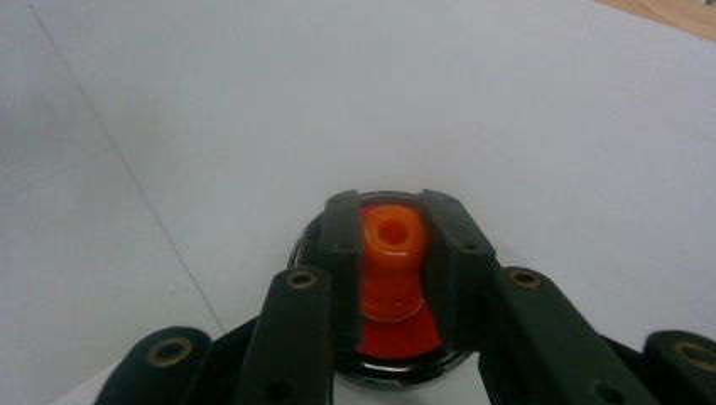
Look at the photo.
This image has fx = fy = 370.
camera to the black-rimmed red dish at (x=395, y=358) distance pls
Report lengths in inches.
about 4.1 in
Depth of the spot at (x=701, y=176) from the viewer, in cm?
about 15.6 cm
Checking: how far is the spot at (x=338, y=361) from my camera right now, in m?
about 0.104 m
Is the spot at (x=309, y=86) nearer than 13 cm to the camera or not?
no
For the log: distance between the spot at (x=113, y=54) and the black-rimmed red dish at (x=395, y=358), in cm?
about 24.5 cm
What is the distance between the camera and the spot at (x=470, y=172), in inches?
about 6.3 in
